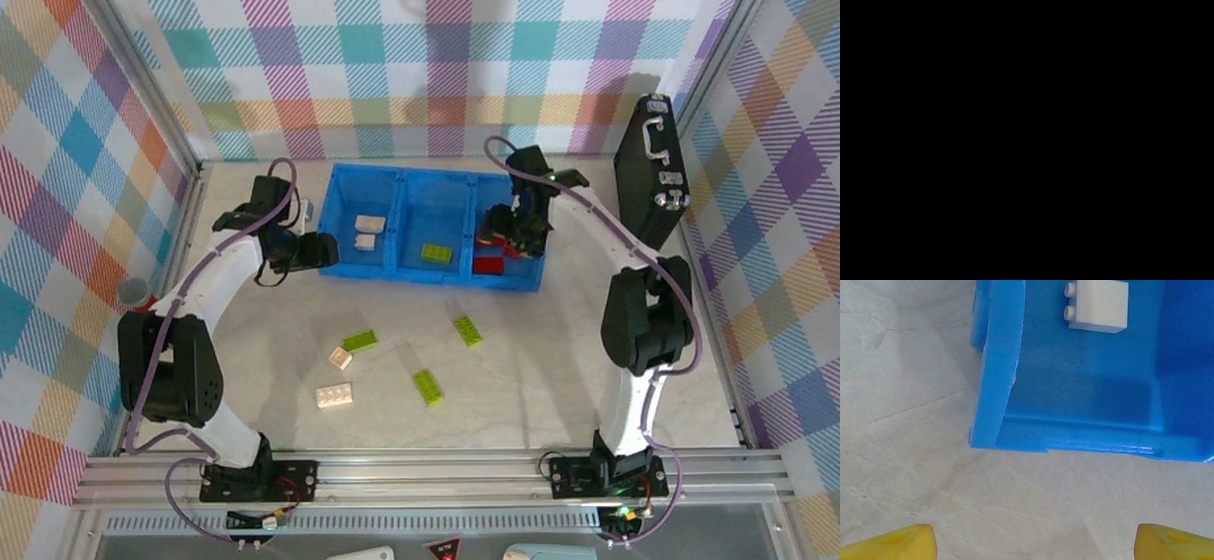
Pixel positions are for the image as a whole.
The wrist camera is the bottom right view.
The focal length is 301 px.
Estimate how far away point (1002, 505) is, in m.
0.21
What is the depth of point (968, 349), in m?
0.20
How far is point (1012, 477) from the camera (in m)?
0.21
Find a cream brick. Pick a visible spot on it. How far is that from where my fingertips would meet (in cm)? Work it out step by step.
Where the fingertips would meet: at (1035, 541), depth: about 9.3 cm
Cream brick: at (1098, 305), depth: about 20.2 cm
Forward = object depth - fingertip depth = 20.2 - 9.3 = 10.9 cm
Right of the fingertips: about 4.4 cm
Down from the fingertips: about -11.8 cm
Total distance = sqrt(forward^2 + right^2 + down^2) = sqrt(10.9^2 + 4.4^2 + (-11.8)^2) = 16.7 cm
